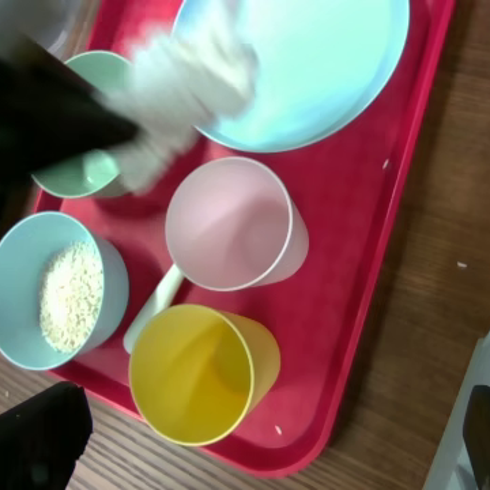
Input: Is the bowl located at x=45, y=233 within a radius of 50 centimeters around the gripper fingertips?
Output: yep
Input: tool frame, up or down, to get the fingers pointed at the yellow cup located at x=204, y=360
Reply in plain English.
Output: In the gripper's frame, the vertical direction toward the yellow cup located at x=204, y=360 is down.
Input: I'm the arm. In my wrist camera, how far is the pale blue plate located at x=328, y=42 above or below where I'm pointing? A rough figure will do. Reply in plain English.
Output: Relative to where the jaws point in the wrist view, the pale blue plate located at x=328, y=42 is 7 centimeters up.
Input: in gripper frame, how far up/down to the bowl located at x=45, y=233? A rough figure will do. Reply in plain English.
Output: For the arm to point straight at the bowl located at x=45, y=233, its up/down shift in the end effector's frame is 7 centimeters down.
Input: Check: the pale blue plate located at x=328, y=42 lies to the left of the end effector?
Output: nope
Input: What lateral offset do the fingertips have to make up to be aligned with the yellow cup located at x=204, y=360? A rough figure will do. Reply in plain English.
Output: The lateral shift required before the jaws line up with the yellow cup located at x=204, y=360 is 5 centimeters left.
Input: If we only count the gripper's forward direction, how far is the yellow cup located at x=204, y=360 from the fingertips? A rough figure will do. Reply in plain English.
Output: The yellow cup located at x=204, y=360 lies ahead of the gripper tips, along the gripper axis, by 18 centimeters.
